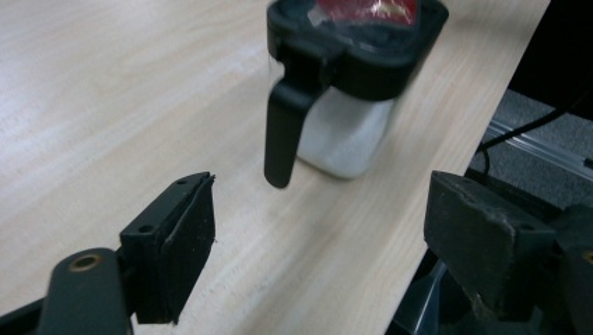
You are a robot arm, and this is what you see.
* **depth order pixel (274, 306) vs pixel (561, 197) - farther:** Pixel (561, 197).
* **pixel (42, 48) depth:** 249 millimetres.
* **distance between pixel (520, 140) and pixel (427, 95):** 1222 millimetres.
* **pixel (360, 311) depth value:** 150 millimetres.
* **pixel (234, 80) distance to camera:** 242 millimetres.
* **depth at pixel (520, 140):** 1190 millimetres.
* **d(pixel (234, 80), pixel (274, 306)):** 171 millimetres.
